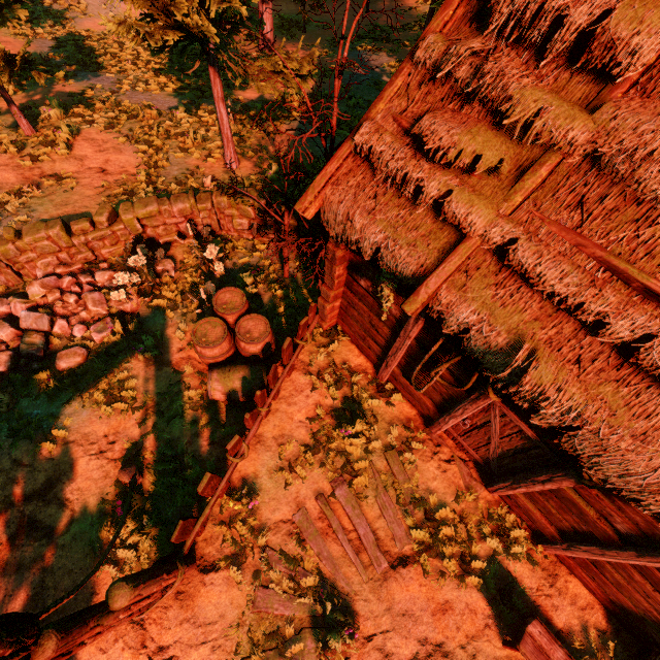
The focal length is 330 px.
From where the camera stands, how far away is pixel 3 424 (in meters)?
5.94

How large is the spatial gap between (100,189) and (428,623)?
12.2m

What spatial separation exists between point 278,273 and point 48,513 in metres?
6.11

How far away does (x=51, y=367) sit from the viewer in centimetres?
649

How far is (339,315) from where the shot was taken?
7.12 meters

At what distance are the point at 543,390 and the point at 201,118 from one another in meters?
13.0

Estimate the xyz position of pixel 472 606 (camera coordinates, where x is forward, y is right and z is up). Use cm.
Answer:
(520, 225, -436)

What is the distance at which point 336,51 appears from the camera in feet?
53.6

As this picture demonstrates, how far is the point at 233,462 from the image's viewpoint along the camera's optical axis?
5.25 metres

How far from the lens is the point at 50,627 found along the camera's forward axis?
94.5 inches

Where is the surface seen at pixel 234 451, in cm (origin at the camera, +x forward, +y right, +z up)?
(511, -148, -188)

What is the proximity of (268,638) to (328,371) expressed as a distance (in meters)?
4.30

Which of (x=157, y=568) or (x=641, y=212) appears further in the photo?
(x=157, y=568)

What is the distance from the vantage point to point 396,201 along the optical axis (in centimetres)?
411

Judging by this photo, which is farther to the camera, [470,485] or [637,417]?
[470,485]

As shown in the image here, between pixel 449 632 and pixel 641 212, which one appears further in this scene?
pixel 449 632

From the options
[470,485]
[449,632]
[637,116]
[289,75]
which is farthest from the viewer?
[289,75]

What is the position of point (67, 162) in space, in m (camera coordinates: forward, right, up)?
(9.64, -7.67, 4.90)

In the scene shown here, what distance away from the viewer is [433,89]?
3.88m

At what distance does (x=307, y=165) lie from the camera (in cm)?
1035

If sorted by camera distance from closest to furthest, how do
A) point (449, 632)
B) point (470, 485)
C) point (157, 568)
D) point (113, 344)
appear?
1. point (157, 568)
2. point (449, 632)
3. point (470, 485)
4. point (113, 344)

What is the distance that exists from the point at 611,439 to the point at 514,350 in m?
1.17

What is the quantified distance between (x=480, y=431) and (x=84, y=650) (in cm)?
666
